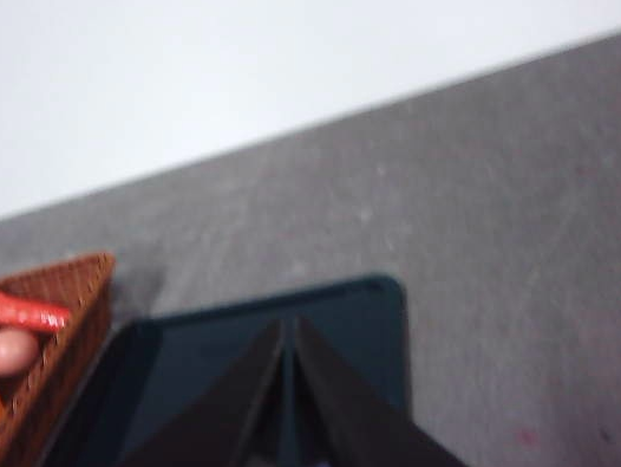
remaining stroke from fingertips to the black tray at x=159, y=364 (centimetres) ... 25.9
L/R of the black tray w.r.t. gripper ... left
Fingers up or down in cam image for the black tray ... down
